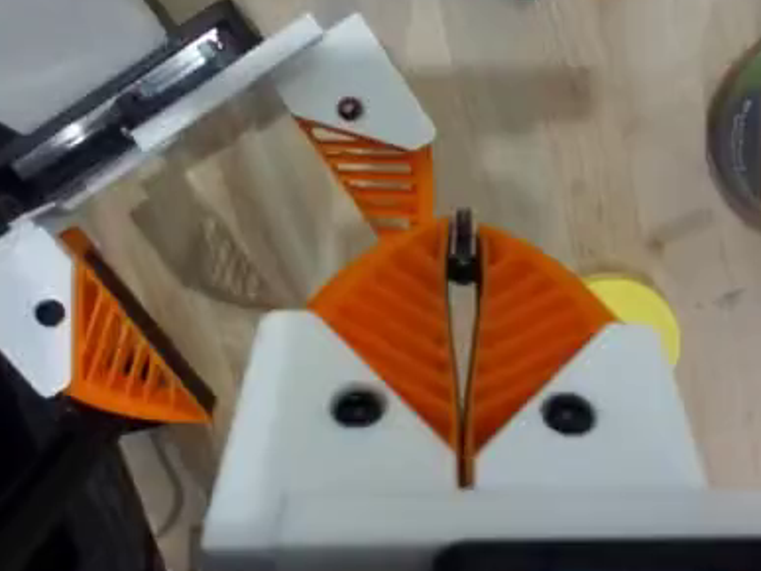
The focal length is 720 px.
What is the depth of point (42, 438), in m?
1.322
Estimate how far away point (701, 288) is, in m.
0.467
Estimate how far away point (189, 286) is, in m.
0.445
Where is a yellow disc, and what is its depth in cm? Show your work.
Position in the image: (636, 302)
Edges: (599, 274), (679, 340)
Span in pixels = √((679 − 599)² + (340 − 274)²) = 104 px
True span ≈ 6.8 cm
Distance from the camera = focal length × true span / span in pixels = 720 × 6.8 / 104 = 47.1 cm
